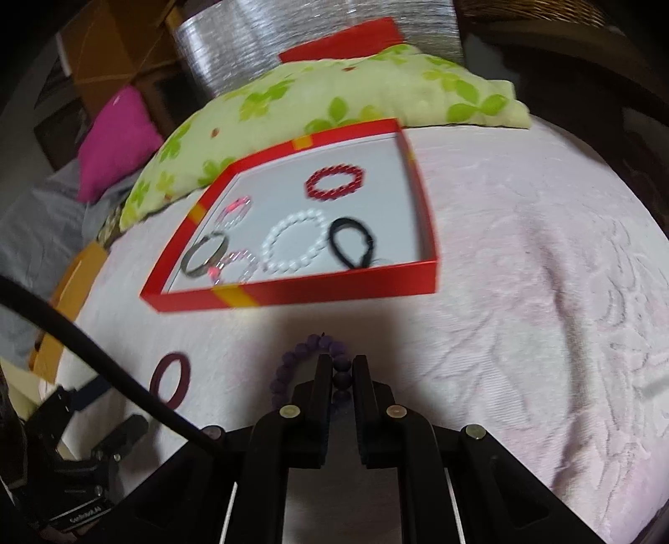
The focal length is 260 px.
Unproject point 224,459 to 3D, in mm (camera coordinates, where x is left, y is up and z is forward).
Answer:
(33, -47, 57)

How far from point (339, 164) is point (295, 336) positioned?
0.20 metres

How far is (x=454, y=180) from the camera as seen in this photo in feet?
0.73

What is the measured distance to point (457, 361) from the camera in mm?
127

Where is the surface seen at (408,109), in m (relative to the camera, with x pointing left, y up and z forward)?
(-0.102, 0.274, 0.300)

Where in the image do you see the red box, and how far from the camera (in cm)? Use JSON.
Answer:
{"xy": [293, 295], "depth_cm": 16.8}

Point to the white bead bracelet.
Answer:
[295, 245]

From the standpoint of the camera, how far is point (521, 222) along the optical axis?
173mm

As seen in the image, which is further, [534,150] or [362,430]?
[534,150]

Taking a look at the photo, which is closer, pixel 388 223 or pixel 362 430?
pixel 362 430

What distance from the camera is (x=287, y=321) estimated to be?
0.565 feet

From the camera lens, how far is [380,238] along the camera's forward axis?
0.19 meters

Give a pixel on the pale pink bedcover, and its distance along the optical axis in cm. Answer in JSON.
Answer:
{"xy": [523, 293], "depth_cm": 13.8}

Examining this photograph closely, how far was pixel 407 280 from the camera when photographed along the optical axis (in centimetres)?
14.6

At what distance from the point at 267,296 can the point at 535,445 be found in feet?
0.62

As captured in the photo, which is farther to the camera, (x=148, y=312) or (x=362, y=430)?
(x=148, y=312)

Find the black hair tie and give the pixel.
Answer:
(353,243)

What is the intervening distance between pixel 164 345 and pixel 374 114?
39.9cm

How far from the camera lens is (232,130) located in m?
0.35

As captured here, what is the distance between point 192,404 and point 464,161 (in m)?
0.35

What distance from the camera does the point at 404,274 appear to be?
5.59 inches

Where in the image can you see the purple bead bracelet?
(310,368)
